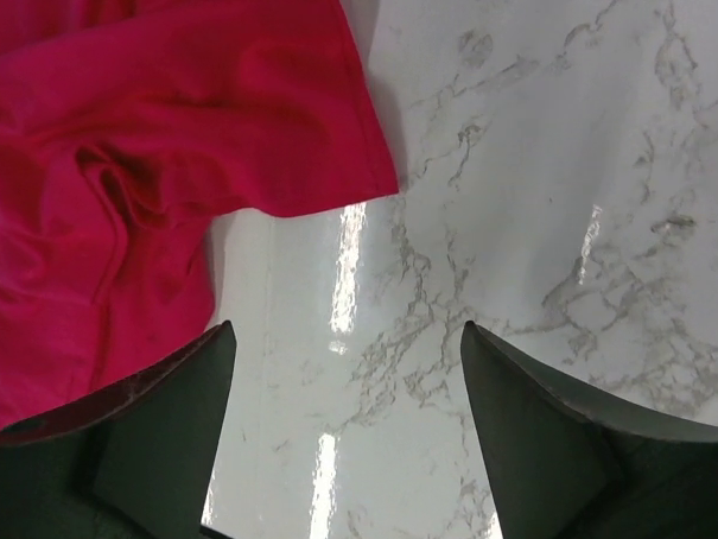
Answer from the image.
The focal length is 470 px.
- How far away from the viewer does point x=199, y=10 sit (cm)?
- about 17.6 cm
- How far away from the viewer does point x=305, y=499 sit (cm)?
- about 25.4 cm
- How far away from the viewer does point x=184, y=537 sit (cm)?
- about 10.3 cm
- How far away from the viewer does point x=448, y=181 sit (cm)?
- about 18.6 cm
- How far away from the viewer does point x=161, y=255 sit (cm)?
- about 22.8 cm
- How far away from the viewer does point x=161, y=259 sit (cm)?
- about 22.9 cm
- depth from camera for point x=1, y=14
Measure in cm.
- about 21.1 cm
